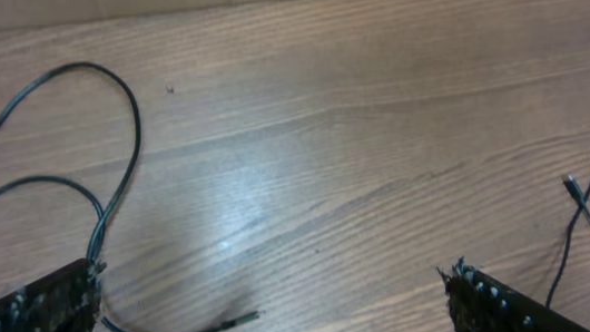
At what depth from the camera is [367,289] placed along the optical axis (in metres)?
0.395

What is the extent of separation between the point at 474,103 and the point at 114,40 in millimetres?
455

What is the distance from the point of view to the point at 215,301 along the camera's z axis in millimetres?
355

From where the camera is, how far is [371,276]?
1.310 ft

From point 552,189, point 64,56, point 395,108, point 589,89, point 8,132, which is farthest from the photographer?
point 589,89

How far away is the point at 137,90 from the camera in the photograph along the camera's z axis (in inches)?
15.04

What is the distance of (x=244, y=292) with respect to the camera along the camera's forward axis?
0.363 metres

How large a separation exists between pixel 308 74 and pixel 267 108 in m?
0.070

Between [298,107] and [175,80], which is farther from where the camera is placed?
[298,107]

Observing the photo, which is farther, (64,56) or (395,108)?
(395,108)

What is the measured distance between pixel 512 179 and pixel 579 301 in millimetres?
162

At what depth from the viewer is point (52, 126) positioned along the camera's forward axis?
0.353 metres

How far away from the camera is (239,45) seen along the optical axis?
0.424 meters

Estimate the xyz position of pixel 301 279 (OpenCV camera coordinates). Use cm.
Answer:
(0.6, 11.7, 38.0)

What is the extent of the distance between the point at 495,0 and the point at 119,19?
1.732ft

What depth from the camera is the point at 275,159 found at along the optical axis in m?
0.402

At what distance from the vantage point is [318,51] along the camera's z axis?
0.448 metres

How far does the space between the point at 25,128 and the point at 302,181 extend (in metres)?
0.288

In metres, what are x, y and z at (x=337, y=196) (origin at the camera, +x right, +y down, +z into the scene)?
(0.048, 0.034, 0.411)

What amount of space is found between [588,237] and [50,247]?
24.67 inches

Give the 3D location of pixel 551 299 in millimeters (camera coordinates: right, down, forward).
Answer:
(308, 160, 447)

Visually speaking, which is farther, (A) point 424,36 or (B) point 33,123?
(A) point 424,36

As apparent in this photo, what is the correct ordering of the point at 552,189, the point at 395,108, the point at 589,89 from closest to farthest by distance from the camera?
the point at 395,108, the point at 552,189, the point at 589,89
